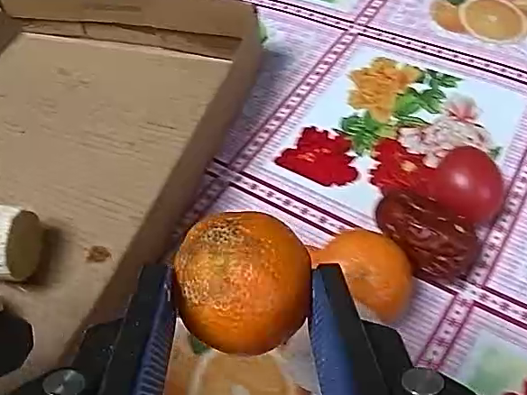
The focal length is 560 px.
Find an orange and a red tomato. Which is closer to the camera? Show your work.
Orange: pixel (240, 265), depth ≈ 11.2 cm
Red tomato: pixel (466, 184), depth ≈ 20.4 cm
Comparison: 11.2 < 20.4
Closer: orange
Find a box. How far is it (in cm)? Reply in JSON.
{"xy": [85, 111], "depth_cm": 30.9}
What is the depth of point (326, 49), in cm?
31.3
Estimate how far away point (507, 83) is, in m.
0.262
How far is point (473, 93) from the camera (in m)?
0.264
